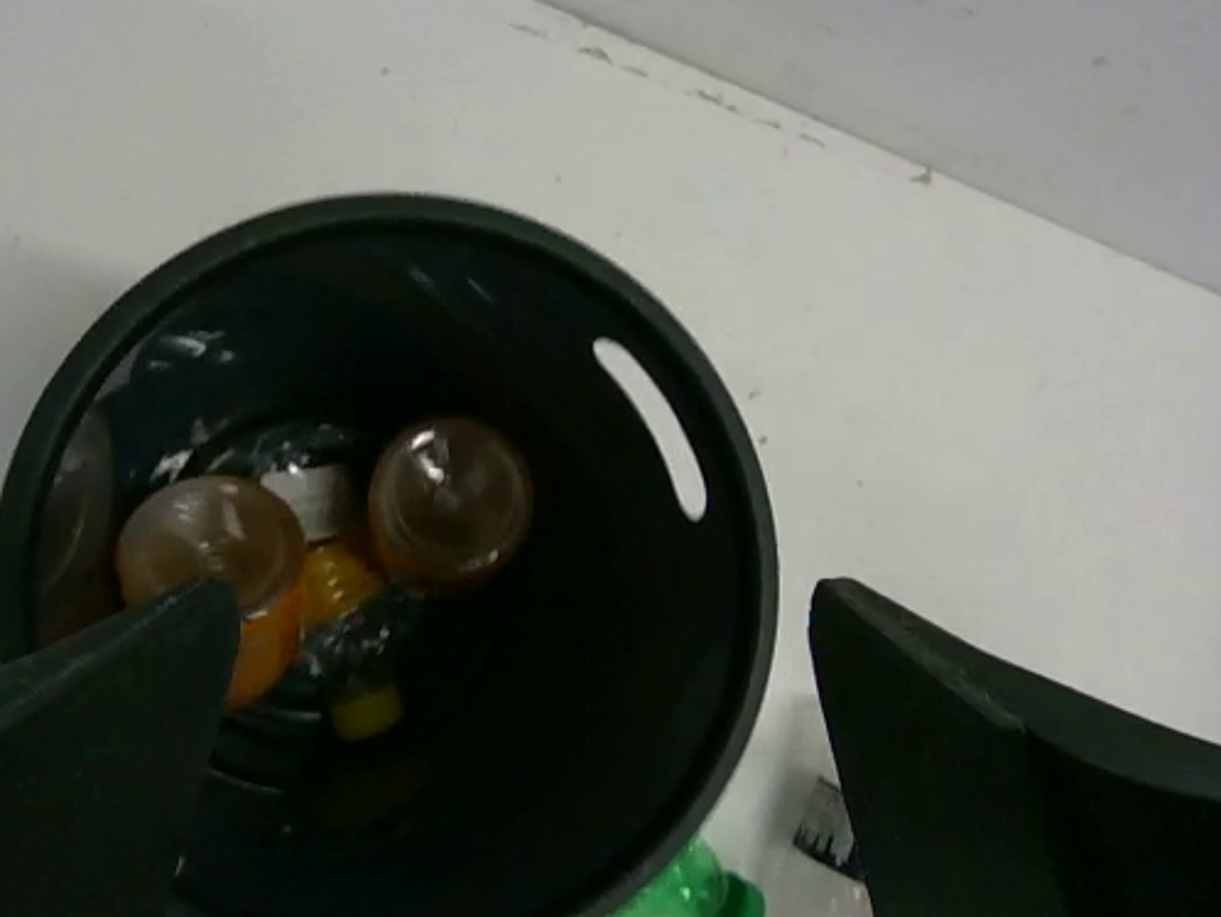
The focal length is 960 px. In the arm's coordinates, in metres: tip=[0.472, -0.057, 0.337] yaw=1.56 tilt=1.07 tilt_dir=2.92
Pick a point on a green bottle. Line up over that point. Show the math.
Green bottle: pixel (695, 896)
Going straight down, the gripper lands at: (313, 618)
Offset right in the picture: about 0.188 m
Offset up in the picture: about -0.137 m
Picture right, in the arm's axes = (cos(yaw), sin(yaw)) = (cos(1.56), sin(1.56)) = (0.011, 1.000)
Picture up, in the arm's axes = (-sin(yaw), cos(yaw)) = (-1.000, 0.011)
Move = offset right * picture right + offset up * picture up = 0.188 * (0.011, 1.000) + (-0.137) * (-1.000, 0.011) = (0.139, 0.186) m
New position = tip + move = (0.472, -0.057) + (0.139, 0.186) = (0.611, 0.129) m
Distance to move = sqrt(0.139^2 + 0.186^2) = 0.232 m
Lined up to begin with (within 0.02 m)? 0.232 >= 0.02, so no
